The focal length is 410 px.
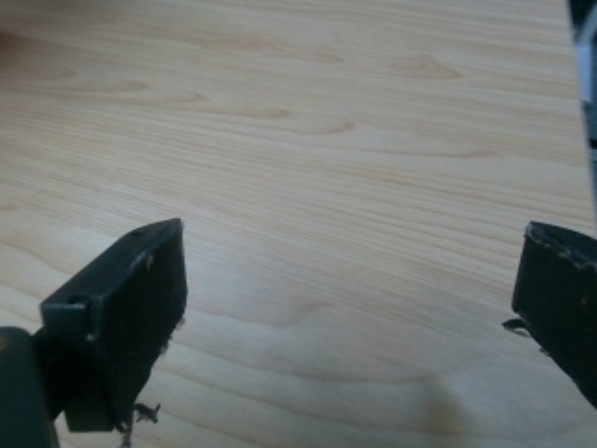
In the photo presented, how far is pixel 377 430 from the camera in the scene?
112 millimetres

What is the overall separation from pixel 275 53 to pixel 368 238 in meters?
0.145

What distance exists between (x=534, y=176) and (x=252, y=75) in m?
0.153

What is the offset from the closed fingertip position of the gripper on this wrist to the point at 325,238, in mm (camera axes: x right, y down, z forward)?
(-1, -1, 43)

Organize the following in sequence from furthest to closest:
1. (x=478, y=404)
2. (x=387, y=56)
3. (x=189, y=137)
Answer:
1. (x=387, y=56)
2. (x=189, y=137)
3. (x=478, y=404)

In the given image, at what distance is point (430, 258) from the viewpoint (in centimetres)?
14.8

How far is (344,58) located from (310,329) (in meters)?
0.170

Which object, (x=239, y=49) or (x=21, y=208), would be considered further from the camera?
(x=239, y=49)

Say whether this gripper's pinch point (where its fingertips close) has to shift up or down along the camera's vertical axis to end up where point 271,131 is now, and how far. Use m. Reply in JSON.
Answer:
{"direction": "up", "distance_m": 0.051}

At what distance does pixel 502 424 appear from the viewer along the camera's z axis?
0.112m

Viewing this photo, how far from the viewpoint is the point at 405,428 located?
112 millimetres

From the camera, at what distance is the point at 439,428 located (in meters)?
0.112

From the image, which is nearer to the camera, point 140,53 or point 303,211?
point 303,211

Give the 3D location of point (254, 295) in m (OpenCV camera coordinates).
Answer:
(-0.015, 0.025, 0.141)

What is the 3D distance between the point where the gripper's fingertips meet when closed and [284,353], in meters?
0.041

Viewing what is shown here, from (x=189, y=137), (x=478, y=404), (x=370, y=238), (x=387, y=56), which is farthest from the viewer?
(x=387, y=56)

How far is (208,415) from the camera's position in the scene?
0.117 m

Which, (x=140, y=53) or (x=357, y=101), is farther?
(x=140, y=53)

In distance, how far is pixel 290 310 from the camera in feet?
0.448

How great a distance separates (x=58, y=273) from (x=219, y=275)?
59 millimetres

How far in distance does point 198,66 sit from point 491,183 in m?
0.172

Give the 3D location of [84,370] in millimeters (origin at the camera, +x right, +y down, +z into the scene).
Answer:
(-33, 23, 64)

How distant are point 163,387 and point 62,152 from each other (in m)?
0.128

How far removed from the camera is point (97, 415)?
66 mm

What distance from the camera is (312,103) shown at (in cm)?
21.0

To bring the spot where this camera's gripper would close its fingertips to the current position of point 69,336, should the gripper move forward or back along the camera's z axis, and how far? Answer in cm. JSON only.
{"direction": "back", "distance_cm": 5.0}

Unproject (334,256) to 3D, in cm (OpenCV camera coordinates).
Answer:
(1.3, 1.2, 15.0)
